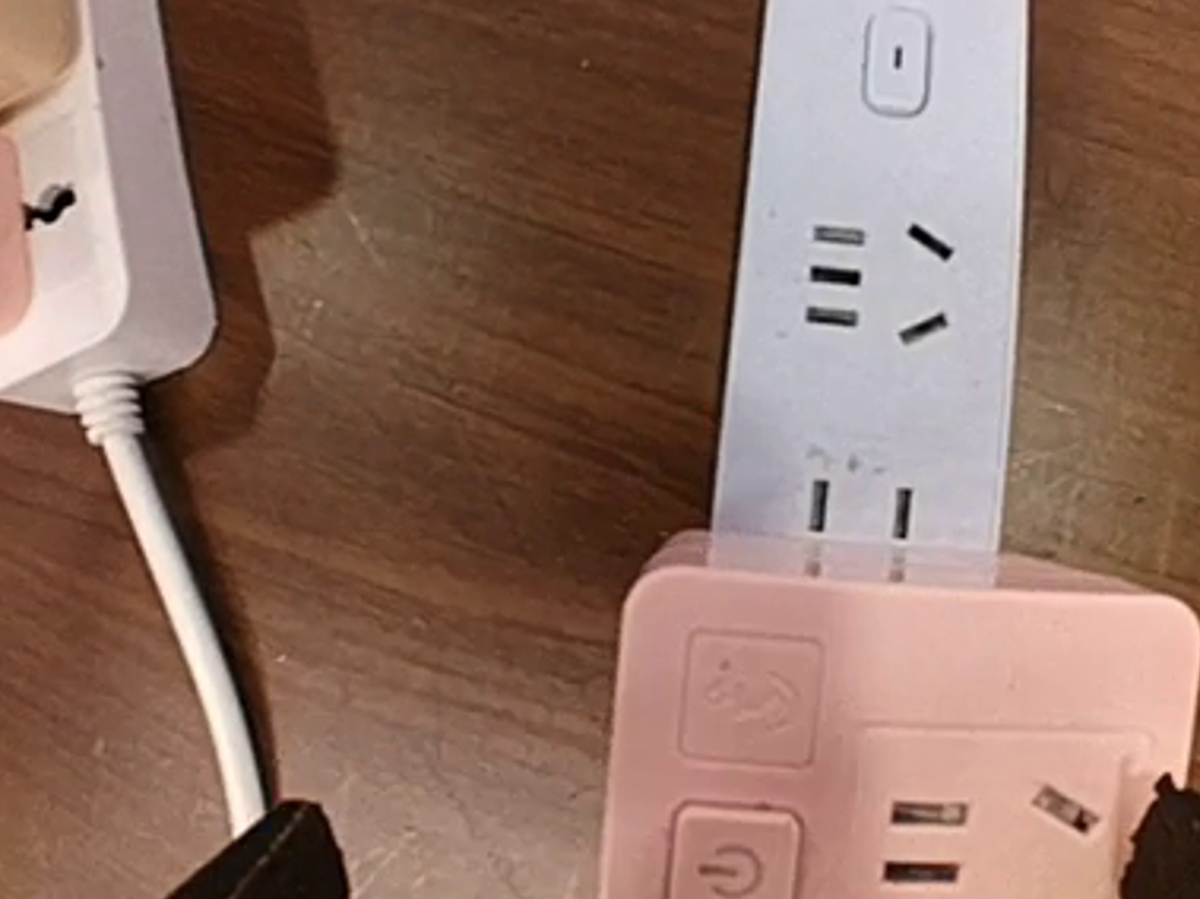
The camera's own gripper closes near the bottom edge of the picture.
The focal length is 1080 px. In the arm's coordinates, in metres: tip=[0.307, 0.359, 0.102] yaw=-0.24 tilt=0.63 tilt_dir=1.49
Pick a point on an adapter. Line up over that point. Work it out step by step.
Adapter: at (881, 792)
Going straight down, the gripper lands at: (740, 862)
Error right in the picture ≈ 0.015 m
Error up in the picture ≈ 0.008 m
Picture right, in the arm's axes = (cos(yaw), sin(yaw)) = (cos(-0.24), sin(-0.24)) = (0.971, -0.238)
Picture up, in the arm's axes = (-sin(yaw), cos(yaw)) = (0.238, 0.971)
Move = error right * picture right + error up * picture up = 0.015 * (0.971, -0.238) + 0.008 * (0.238, 0.971) = (0.016, 0.004) m
Goal = tip + move = (0.307, 0.359) + (0.016, 0.004) = (0.323, 0.363) m
Length of the move = sqrt(0.016^2 + 0.004^2) = 0.016 m
Already lined up (within 0.02 m)? 0.016 < 0.02, so yes
